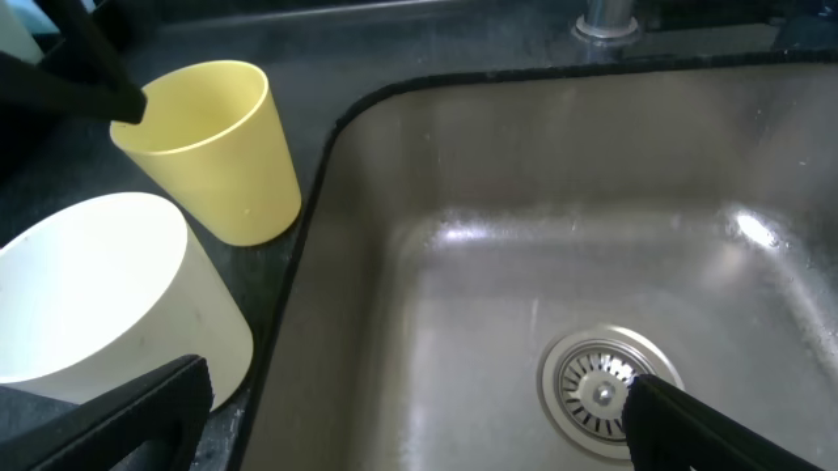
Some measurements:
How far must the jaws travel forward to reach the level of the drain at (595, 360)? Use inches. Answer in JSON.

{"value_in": 8.6}

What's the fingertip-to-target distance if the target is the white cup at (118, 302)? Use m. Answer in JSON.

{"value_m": 0.106}

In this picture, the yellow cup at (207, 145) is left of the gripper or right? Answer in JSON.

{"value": "left"}

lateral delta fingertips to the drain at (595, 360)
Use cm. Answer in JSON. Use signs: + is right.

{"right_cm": 15.6}

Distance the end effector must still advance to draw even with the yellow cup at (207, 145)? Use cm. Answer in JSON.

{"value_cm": 11.6}

